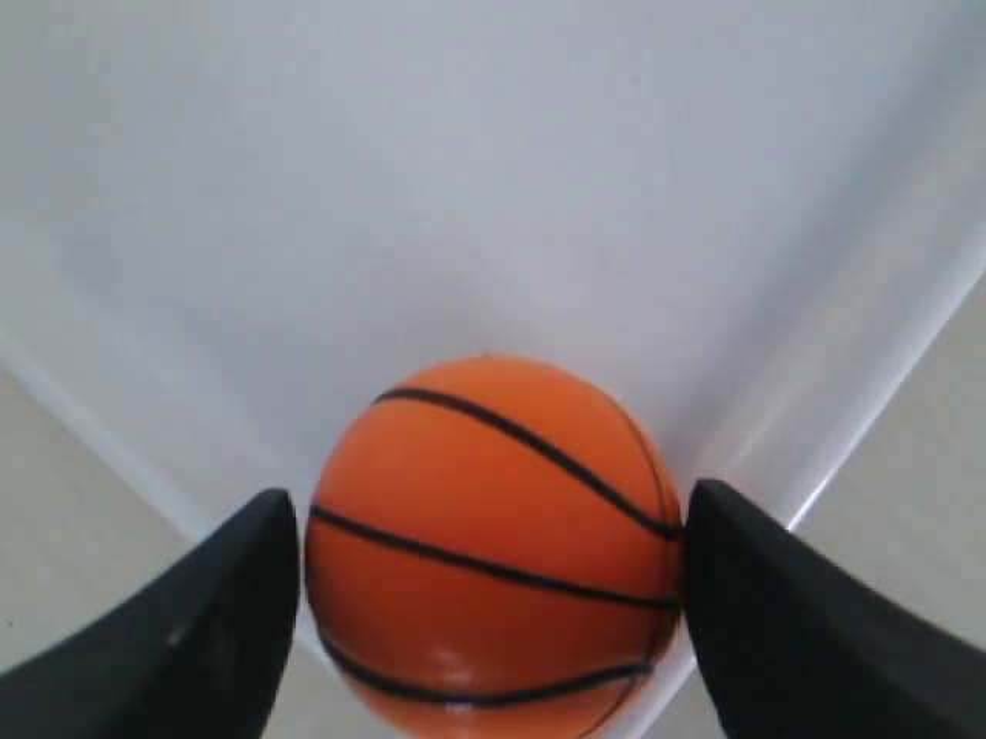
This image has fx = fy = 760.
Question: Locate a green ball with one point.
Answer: The camera can't see the green ball from here.

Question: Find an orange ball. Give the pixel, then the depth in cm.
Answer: (x=489, y=461), 10.1 centimetres

